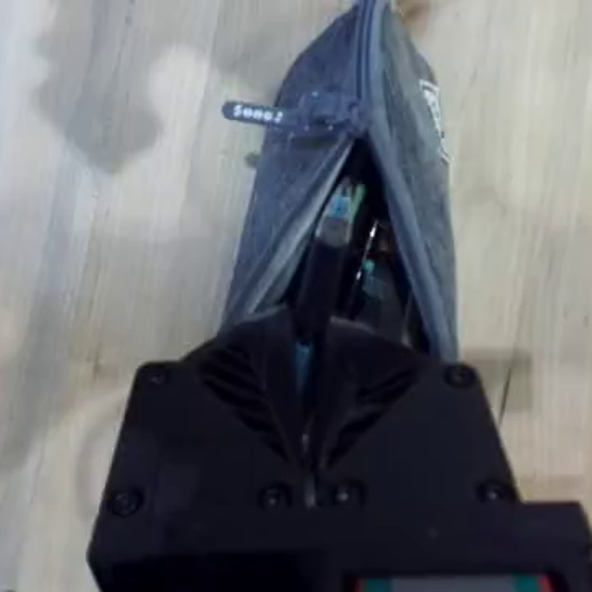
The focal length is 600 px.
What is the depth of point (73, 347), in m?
0.313
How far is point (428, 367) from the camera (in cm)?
14.6
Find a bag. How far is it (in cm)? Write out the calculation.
Location: (352, 120)
Edge pixels: (255, 180), (446, 180)
Size in pixels = 446 - 255 = 191 px
Real size ≈ 8.0 cm
Depth = focal length · real size / size in pixels = 600 · 8.0 / 191 = 25.1 cm
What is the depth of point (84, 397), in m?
0.312
